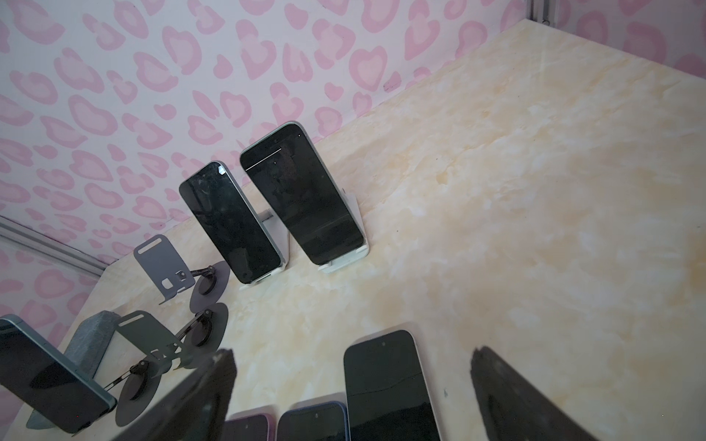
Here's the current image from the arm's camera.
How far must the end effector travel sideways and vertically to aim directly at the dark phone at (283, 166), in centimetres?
Left: 6.8 centimeters / up: 2.5 centimeters.
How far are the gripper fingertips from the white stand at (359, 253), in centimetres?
19.7 centimeters.
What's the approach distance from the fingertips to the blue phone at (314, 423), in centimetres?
5.6 centimeters.
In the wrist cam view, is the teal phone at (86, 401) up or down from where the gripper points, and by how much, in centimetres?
Down: 21.6 centimeters.
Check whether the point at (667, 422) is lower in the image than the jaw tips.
Yes.
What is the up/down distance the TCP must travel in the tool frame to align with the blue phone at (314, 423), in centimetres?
Down: 15.3 centimeters.
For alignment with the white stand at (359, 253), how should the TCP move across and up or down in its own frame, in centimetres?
Right: 0.8 centimeters / down: 7.3 centimeters.
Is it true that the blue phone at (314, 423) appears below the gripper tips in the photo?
Yes.
